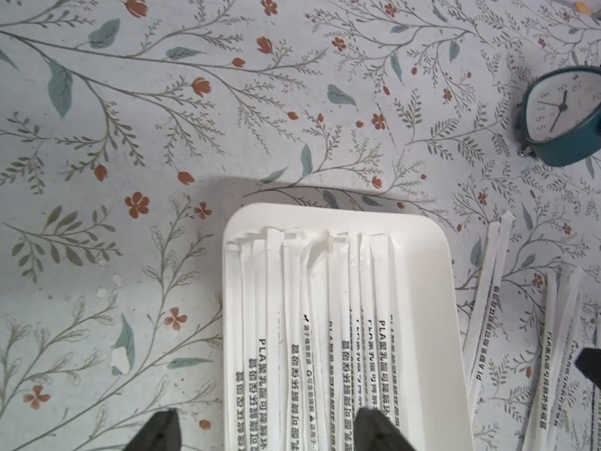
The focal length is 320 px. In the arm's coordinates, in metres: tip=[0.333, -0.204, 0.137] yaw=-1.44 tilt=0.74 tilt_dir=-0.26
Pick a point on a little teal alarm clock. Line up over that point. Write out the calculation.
Little teal alarm clock: at (577, 111)
Going straight down, the gripper lands at: (216, 366)
Error right in the picture ≈ 0.354 m
Error up in the picture ≈ 0.227 m
Picture right, in the arm's axes = (cos(yaw), sin(yaw)) = (cos(-1.44), sin(-1.44)) = (0.130, -0.991)
Picture up, in the arm's axes = (-sin(yaw), cos(yaw)) = (0.991, 0.130)
Move = error right · picture right + error up · picture up = 0.354 · (0.130, -0.991) + 0.227 · (0.991, 0.130) = (0.271, -0.321) m
New position = tip + move = (0.333, -0.204) + (0.271, -0.321) = (0.604, -0.525) m
Length of the move = √(0.271² + (-0.321)²) = 0.420 m
Lined up to begin with (within 0.02 m)? 0.420 ≥ 0.02, so no
